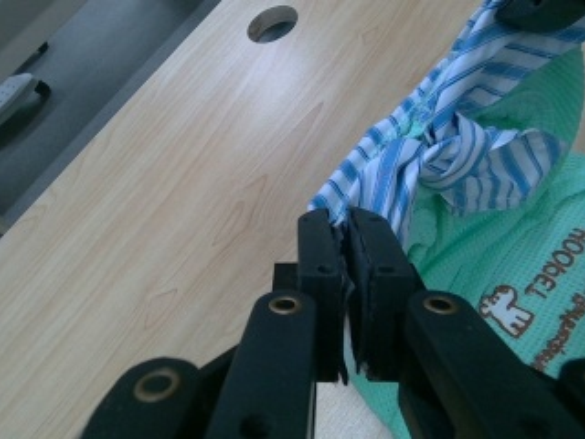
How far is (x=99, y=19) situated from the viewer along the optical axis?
163.7cm

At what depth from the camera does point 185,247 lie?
10.87 inches

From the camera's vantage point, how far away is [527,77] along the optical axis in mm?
132

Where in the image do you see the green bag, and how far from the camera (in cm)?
[569, 264], 19.2 cm

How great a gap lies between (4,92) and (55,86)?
163mm

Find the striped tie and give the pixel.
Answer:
(423, 154)

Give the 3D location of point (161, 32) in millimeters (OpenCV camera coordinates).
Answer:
(-474, -679, 1438)

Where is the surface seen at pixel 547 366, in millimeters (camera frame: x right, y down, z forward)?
(114, 66, 175)

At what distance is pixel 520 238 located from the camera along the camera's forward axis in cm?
20.5

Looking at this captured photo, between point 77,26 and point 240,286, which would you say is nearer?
point 240,286

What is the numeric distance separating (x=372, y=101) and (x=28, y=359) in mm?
301

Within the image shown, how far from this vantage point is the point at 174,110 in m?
0.349

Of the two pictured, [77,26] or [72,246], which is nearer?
[72,246]

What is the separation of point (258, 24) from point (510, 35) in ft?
0.993

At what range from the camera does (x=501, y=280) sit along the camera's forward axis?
200 millimetres

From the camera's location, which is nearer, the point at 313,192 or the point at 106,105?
the point at 313,192

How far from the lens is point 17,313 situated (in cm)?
29.7

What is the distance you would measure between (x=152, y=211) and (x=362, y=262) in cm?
25.3

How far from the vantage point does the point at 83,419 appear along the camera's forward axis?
0.794ft
